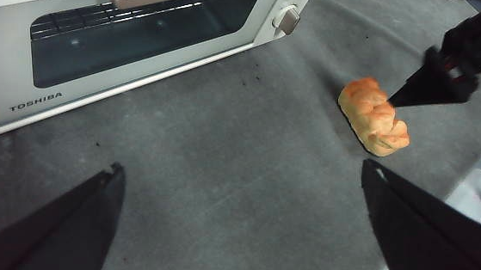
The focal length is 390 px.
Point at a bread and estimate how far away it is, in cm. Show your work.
Position in the image: (374, 116)
Edge pixels: (349, 82), (395, 152)
Span in pixels = √((395 − 349)² + (152 − 82)²) = 84 px
Real span ≈ 10.6 cm
Distance from the camera = focal length × real span ÷ span in pixels = 390 × 10.6 ÷ 84 = 49.2 cm
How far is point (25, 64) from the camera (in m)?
0.286
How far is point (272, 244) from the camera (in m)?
0.386
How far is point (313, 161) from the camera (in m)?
0.465
